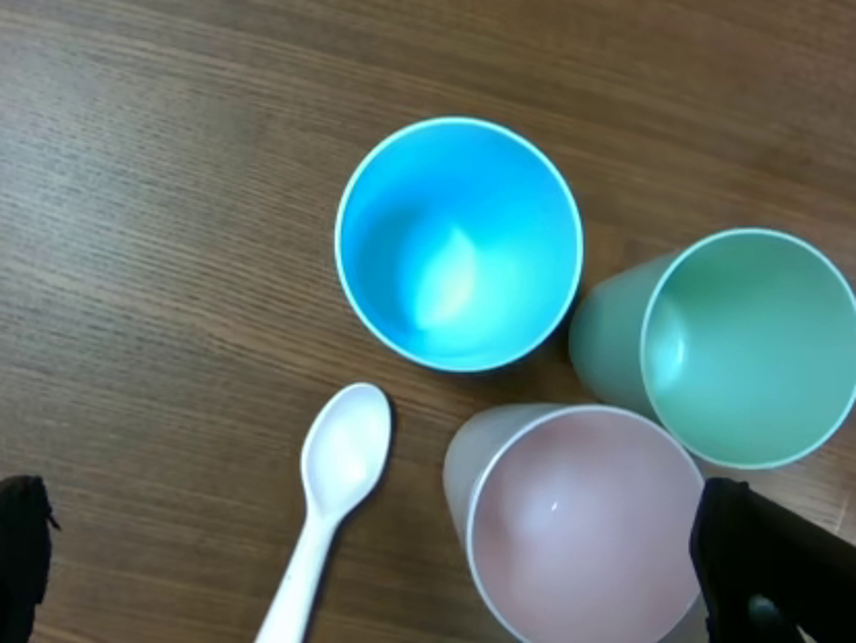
- Of the two objects the blue bowl at (460, 220) and the green cup at (720, 331), which is at the smaller distance from the gripper's fingertips?
- the blue bowl
- Going by the photo, to move the green cup at (720, 331) to where the spoon at (344, 453) is, would you go right or left?
- left
- Seen in this image, does the pink cup at (573, 480) lie left or right of the gripper?
- right
- The spoon at (344, 453) stays where it is. Does the green cup at (720, 331) need to move up or down in the image to get there?
- down
- Up or down in the image: which way must the green cup at (720, 331) move to reach the pink cup at (573, 480)?
- down
